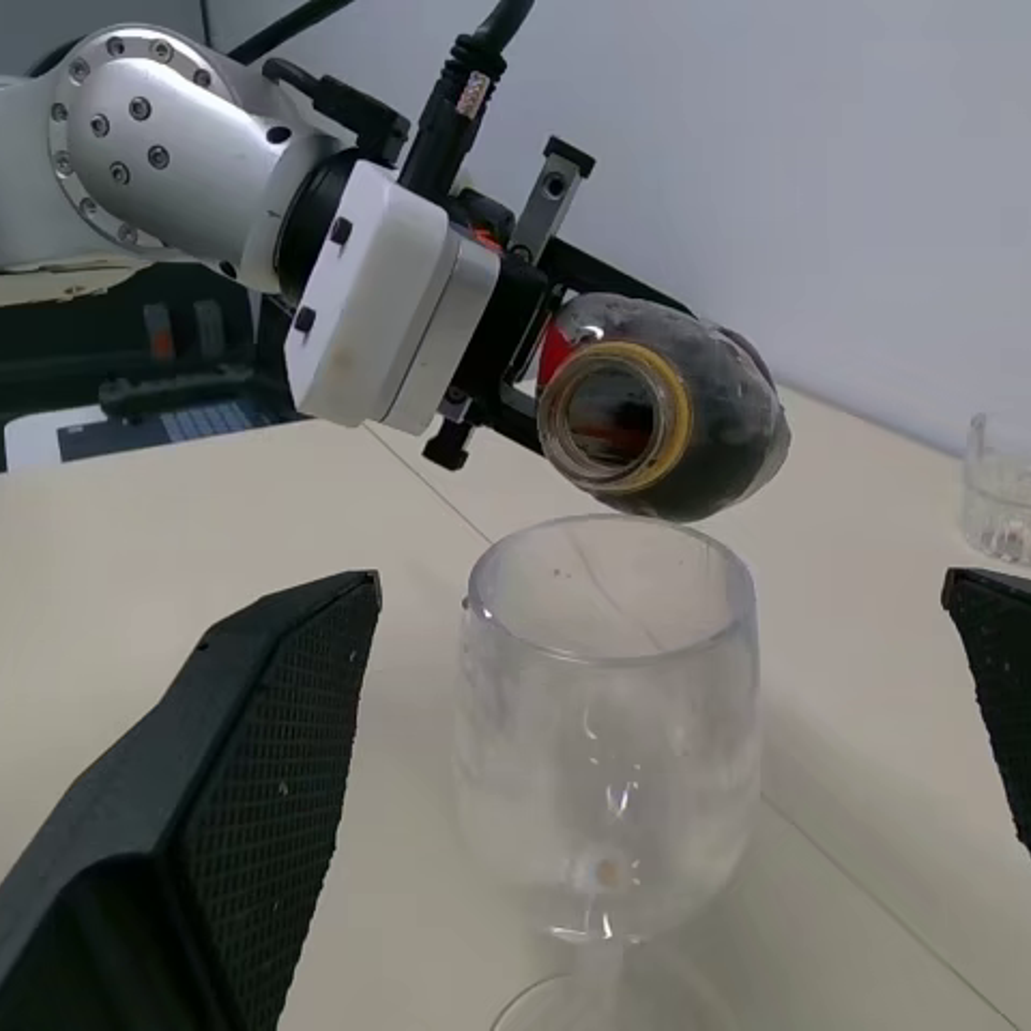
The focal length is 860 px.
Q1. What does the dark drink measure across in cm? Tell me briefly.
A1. Around 5.8 cm across.

